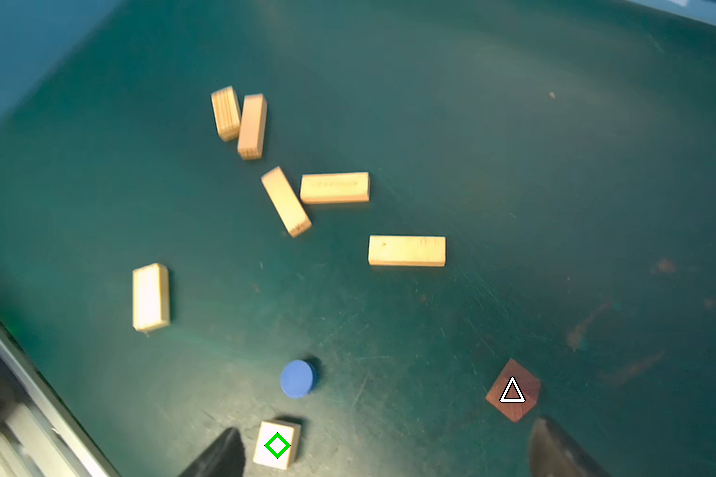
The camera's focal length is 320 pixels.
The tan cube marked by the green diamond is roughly four centimetres across.
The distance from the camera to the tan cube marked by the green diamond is twenty-seven centimetres.
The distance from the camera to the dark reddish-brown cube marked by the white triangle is twenty-six centimetres.
